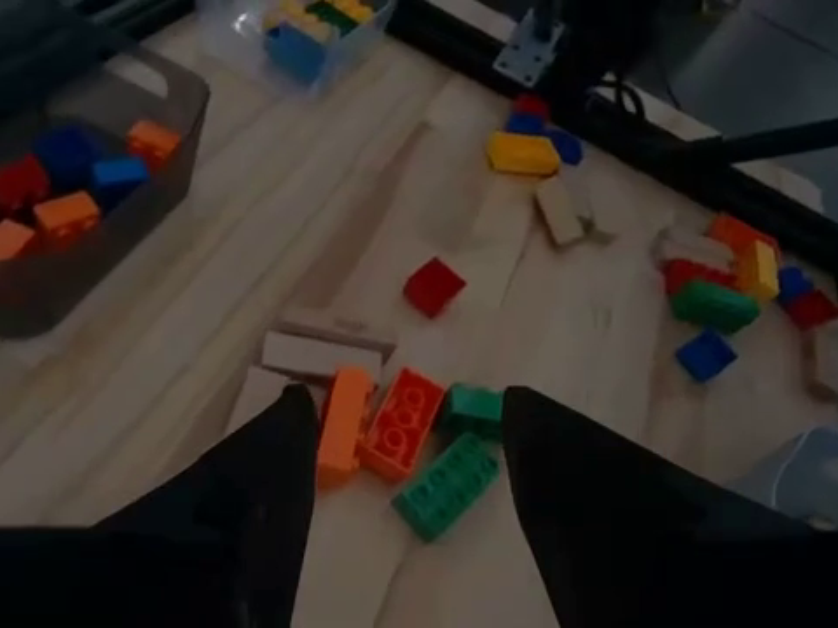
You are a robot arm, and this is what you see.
(1) If the camera were centred on the plain tan wooden block seen at (x=299, y=356) and should pan to centre the green brick seen at (x=442, y=491), which pan direction would be an error, right or left?
Solution: left
(2) From the camera's view, if a tape measure were pulled out from the gripper to reach the small red cube brick seen at (x=435, y=285), which way would it extend, left or right?
Solution: right
(3) If the wrist camera were rolled a full turn about its viewing axis before the shot, which side of the green brick seen at (x=442, y=491) would the plain tan wooden block seen at (x=299, y=356) appear on, left or right?
Solution: left
(4) If this photo were flipped upside down, would the green brick seen at (x=442, y=491) appear above the orange brick seen at (x=350, y=395)?
Solution: yes
